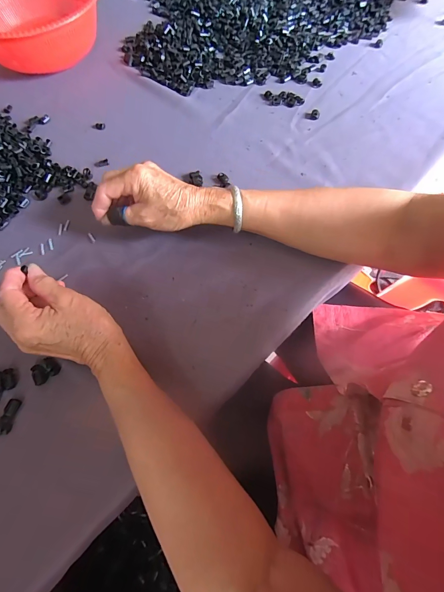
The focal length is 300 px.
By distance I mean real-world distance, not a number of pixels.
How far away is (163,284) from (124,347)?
3.84 inches

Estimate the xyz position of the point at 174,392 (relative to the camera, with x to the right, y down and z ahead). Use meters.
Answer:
(-0.051, 0.095, 0.313)

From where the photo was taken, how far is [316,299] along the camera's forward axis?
0.359 metres

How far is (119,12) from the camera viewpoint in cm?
55.2

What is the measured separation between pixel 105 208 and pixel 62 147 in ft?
0.614

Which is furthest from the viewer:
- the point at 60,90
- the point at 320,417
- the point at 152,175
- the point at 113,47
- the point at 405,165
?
the point at 113,47

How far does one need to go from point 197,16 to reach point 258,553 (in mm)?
773

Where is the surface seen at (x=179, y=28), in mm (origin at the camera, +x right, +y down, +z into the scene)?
(-78, -481, 501)

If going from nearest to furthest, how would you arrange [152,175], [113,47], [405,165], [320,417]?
[152,175] < [320,417] < [405,165] < [113,47]

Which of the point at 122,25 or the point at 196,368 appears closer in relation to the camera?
the point at 196,368

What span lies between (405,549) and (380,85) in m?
0.591

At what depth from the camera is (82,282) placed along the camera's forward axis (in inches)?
13.79

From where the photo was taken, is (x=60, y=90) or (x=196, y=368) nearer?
(x=196, y=368)

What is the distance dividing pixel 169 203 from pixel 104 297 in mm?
132

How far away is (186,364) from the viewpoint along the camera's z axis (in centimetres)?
32.7

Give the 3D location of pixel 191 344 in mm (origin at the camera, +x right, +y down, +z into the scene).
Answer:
(-35, 50, 335)

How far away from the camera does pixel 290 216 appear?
0.330m

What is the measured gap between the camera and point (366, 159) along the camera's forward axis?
0.429 meters

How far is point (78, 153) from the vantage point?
42.6 cm

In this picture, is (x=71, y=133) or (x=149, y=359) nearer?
(x=149, y=359)

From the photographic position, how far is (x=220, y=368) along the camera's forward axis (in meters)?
0.331

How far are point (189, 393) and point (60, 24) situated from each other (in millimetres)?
551

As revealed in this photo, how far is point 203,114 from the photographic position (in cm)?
45.7
